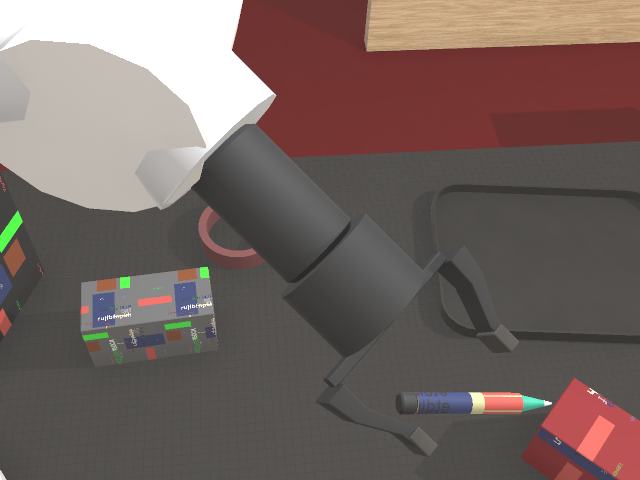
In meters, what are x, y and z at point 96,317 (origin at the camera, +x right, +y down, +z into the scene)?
(-0.220, 0.076, 0.755)

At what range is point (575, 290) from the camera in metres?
0.881

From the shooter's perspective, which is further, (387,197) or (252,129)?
(387,197)

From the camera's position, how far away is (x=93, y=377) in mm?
797

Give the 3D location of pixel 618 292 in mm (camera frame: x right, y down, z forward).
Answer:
(343, 60, 881)

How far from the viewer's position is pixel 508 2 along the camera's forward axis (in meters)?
2.041

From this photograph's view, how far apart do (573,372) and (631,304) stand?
12.0cm

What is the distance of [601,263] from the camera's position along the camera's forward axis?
0.906 meters

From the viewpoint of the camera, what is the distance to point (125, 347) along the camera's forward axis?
783 millimetres

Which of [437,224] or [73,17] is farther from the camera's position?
[437,224]

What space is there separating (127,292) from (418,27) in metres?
1.519

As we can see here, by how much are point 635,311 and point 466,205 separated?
0.231 m

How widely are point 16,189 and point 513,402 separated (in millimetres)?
738

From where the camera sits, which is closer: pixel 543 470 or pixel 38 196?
pixel 543 470

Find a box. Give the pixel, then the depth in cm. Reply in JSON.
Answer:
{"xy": [148, 316], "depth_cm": 75.8}

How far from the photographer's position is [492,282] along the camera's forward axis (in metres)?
0.884

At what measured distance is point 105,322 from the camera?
75.2 centimetres

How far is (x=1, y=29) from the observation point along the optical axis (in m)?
0.317
